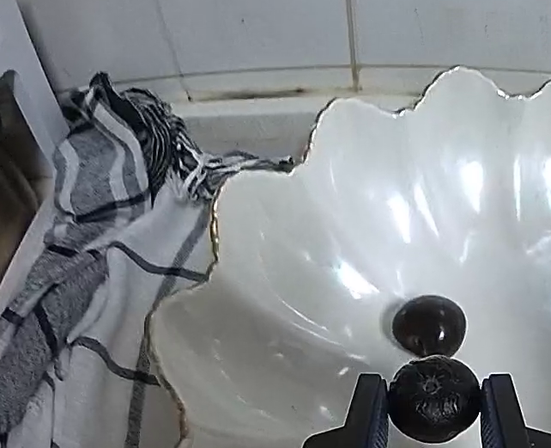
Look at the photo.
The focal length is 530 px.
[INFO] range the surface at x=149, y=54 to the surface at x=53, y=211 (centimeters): 10.7
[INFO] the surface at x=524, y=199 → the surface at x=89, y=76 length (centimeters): 27.5
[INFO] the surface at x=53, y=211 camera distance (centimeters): 30.0
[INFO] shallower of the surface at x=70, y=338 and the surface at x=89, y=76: surface at x=70, y=338
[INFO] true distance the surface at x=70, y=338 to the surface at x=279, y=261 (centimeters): 12.1
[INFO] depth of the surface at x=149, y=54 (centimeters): 30.3
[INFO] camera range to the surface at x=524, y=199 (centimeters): 23.6
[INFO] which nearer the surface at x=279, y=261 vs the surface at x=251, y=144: surface at x=279, y=261
